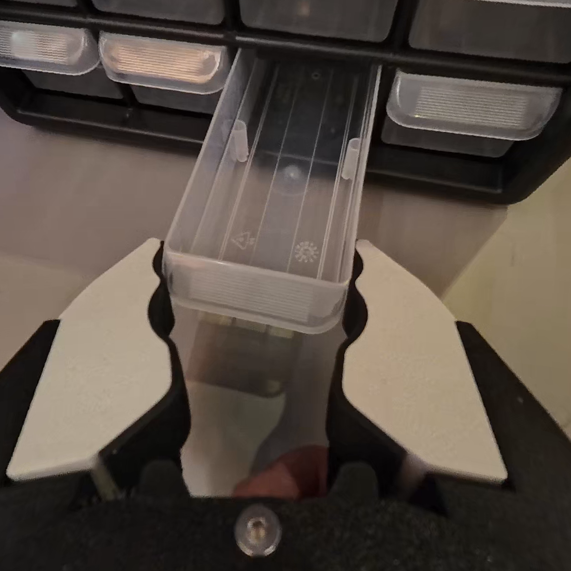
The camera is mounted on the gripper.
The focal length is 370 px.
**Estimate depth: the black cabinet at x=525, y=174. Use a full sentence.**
From the viewpoint of this photo, the black cabinet at x=525, y=174 is 16 cm away.

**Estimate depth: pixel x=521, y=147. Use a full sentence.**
From the viewpoint of this photo, pixel x=521, y=147 is 16 cm away.

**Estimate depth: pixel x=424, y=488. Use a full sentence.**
From the viewpoint of this photo, pixel x=424, y=488 is 6 cm away.

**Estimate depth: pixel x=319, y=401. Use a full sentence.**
From the viewpoint of this photo, pixel x=319, y=401 is 15 cm away.

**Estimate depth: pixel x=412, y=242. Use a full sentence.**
From the viewpoint of this photo, pixel x=412, y=242 is 18 cm away.

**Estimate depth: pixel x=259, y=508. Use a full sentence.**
From the viewpoint of this photo, pixel x=259, y=508 is 5 cm away.

